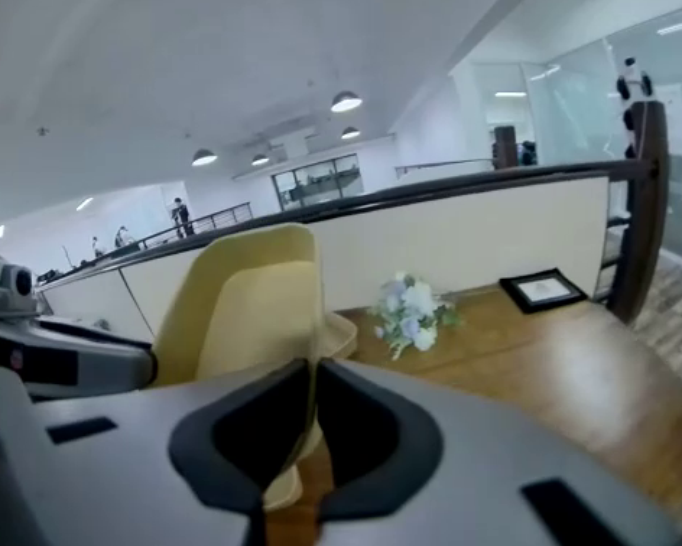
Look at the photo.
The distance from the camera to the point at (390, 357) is 427 mm.
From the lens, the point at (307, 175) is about 5781 mm away.
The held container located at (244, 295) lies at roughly 167 mm from the camera.
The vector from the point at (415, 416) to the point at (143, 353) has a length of 132 mm.
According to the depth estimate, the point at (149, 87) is 1779 mm from the camera.
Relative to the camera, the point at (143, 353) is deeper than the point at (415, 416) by 26 mm.
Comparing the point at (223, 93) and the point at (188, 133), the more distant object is the point at (188, 133).
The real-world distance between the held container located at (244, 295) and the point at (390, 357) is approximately 349 mm.
